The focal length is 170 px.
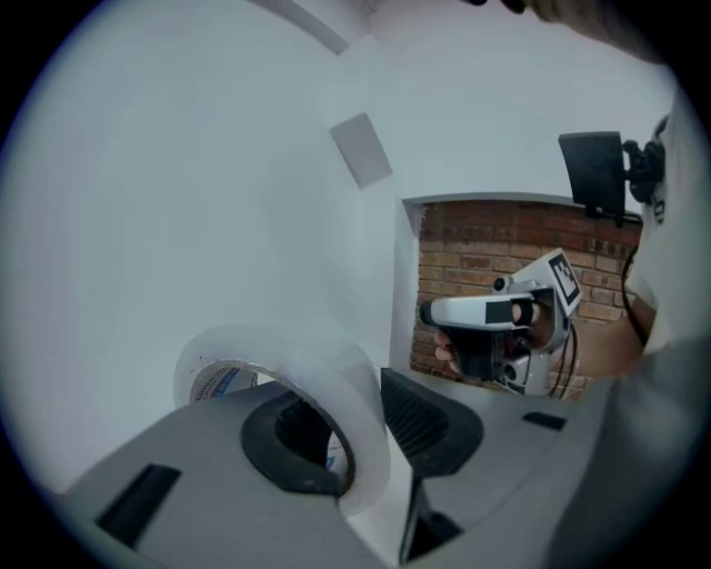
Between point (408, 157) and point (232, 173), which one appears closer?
point (232, 173)

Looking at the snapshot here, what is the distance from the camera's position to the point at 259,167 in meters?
0.31

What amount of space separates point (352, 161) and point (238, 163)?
0.39 metres

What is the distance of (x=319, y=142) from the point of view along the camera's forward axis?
0.42m

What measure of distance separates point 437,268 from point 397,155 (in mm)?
474

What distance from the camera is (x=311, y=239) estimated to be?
473mm

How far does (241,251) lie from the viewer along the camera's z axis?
0.33m

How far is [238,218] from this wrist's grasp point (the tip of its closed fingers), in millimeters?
389

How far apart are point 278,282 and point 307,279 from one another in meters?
0.09

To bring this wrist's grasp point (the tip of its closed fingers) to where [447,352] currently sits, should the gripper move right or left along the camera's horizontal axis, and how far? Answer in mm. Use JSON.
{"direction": "right", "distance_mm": 93}

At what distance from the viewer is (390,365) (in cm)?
67.0

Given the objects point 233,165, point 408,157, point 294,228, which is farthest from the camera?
point 408,157

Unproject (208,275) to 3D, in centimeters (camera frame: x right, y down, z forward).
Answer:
(-30.5, -2.3, 27.8)

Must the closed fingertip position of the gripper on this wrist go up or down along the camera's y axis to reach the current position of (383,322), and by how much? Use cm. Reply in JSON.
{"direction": "down", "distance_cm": 8.9}

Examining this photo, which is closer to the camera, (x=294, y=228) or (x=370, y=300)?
(x=294, y=228)

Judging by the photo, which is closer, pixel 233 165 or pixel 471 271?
pixel 233 165

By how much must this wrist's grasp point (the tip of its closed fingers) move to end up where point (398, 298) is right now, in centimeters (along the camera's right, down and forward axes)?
(15.2, -0.7, 52.2)

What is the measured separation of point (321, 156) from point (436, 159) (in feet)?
1.26

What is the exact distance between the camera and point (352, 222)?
1.955 feet

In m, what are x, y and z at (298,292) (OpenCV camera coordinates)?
(-0.168, 0.019, 0.465)

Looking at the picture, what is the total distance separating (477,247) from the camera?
0.57 m

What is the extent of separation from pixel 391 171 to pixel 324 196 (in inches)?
9.74

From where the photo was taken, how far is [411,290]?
726 mm

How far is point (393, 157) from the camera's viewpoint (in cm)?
48.4

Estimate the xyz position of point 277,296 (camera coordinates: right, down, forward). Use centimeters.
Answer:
(-20.9, 2.6, 41.4)

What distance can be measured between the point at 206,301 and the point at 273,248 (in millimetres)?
199

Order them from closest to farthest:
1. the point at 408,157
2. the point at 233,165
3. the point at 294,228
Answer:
the point at 233,165 → the point at 294,228 → the point at 408,157
